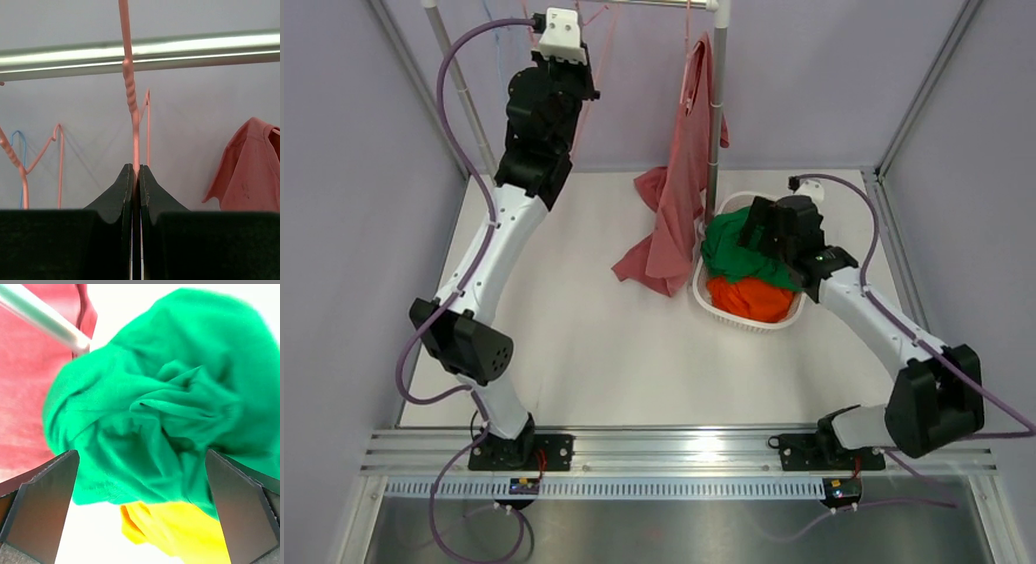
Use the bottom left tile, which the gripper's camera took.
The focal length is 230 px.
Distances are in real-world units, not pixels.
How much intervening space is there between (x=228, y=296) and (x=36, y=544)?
0.217 metres

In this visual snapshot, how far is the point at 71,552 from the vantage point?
340 mm

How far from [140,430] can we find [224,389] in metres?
0.068

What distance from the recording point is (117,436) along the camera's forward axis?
0.188 meters

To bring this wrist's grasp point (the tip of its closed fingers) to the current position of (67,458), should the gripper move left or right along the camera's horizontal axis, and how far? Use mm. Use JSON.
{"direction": "left", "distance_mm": 43}

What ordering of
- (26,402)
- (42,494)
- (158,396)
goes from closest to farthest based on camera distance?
(42,494), (158,396), (26,402)

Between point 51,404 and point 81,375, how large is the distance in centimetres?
3.8

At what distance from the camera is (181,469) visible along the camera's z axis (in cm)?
17.5

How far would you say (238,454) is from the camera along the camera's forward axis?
0.169 m

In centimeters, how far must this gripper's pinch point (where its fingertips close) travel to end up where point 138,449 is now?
3.2

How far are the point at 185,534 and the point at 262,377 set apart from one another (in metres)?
0.167

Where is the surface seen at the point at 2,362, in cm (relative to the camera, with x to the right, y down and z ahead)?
(-13.9, -6.3, 23.1)

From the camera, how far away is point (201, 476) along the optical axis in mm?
177

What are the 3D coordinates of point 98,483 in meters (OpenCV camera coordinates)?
(-0.036, 0.052, 0.199)

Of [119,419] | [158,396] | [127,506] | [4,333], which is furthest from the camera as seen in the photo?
[127,506]

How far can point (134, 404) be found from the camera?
0.523 ft

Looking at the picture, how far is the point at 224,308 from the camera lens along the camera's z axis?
17.8cm

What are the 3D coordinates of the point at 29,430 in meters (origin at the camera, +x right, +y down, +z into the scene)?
(-0.123, 0.007, 0.255)

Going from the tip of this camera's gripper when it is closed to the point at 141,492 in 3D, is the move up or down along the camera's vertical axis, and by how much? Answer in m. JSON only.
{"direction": "down", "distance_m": 0.034}

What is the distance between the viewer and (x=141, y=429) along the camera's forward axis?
17.4 cm

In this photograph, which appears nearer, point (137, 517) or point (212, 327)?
point (212, 327)

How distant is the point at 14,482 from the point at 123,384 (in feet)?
0.315

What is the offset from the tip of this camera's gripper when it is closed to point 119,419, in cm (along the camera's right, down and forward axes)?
(-1.6, -2.4, 2.8)

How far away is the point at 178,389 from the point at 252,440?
66 mm

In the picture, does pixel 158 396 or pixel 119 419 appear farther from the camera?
pixel 119 419

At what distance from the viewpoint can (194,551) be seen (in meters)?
0.228

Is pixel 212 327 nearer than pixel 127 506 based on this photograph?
Yes
